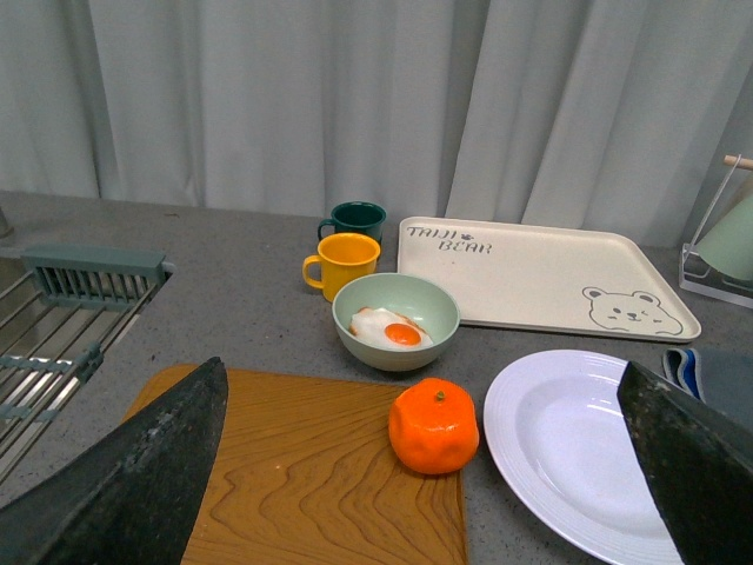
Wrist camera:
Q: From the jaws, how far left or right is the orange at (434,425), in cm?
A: right 3.5 cm
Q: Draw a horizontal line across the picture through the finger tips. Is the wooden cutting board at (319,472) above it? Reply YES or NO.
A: NO
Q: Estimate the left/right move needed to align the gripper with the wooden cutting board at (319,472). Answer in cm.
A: left 5.5 cm
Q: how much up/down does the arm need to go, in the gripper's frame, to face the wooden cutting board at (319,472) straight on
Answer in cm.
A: down 24.9 cm
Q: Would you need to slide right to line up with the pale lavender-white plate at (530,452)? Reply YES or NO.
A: YES
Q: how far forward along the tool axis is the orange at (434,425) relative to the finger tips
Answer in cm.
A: 17.8 cm
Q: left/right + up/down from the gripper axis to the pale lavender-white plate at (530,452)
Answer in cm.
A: right 12.3 cm / down 25.7 cm
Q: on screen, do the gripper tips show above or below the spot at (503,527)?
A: above
